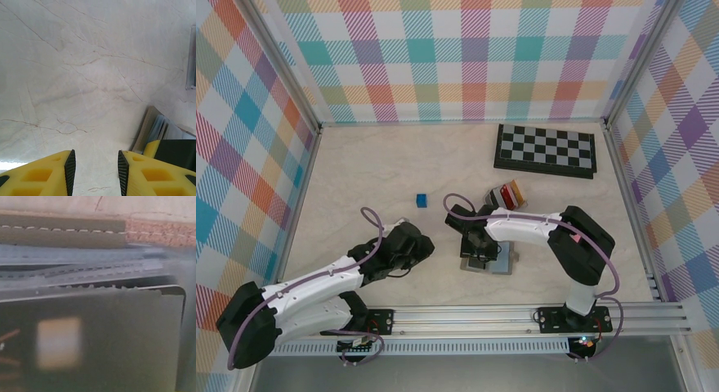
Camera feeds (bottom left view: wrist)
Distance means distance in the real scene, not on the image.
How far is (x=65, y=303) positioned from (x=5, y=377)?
18 millimetres

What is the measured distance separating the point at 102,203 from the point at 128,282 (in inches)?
0.86

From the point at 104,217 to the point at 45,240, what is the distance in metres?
0.015

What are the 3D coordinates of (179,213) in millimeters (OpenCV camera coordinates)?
(19, -19, 83)

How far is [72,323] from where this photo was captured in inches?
2.52

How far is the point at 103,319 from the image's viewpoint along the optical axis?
6.6 centimetres

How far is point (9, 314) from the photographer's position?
60mm

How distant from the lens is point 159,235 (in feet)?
0.273

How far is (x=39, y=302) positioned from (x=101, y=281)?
1.4cm

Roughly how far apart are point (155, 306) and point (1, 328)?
30mm

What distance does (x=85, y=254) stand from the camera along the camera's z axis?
0.079 metres

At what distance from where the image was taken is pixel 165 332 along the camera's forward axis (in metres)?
0.069

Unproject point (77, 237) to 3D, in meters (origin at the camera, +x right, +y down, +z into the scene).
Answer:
(-0.005, -0.013, 0.080)

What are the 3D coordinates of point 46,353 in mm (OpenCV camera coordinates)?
(-10, 11, 64)

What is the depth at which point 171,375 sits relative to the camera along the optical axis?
72 millimetres

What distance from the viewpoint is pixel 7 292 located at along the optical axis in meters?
0.063

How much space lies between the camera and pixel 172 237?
0.083 metres

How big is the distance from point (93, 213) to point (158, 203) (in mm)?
15
